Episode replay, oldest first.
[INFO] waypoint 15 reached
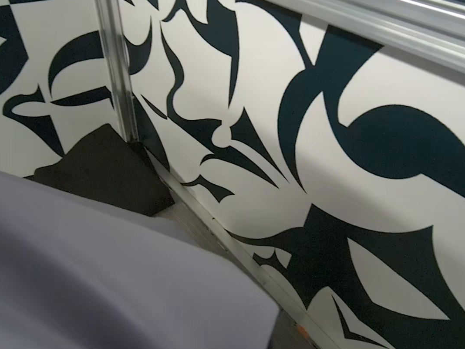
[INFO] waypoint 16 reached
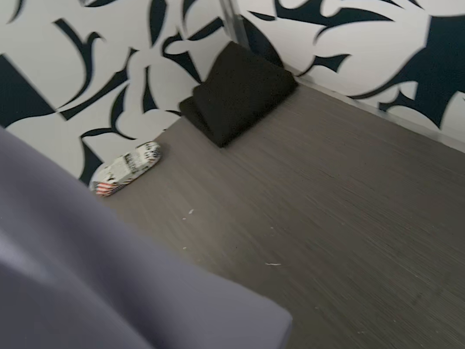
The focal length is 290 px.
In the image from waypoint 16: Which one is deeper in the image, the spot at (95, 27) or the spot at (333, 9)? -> spot at (95, 27)
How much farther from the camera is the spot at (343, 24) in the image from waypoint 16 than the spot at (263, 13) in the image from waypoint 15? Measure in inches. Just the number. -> 8.4
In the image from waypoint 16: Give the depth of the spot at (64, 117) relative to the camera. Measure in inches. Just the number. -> 25.8
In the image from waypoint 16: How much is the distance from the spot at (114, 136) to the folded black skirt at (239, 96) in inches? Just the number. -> 13.1
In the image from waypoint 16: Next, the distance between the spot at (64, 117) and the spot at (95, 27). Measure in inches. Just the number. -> 7.6
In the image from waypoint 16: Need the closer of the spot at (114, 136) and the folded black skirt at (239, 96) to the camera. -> folded black skirt at (239, 96)
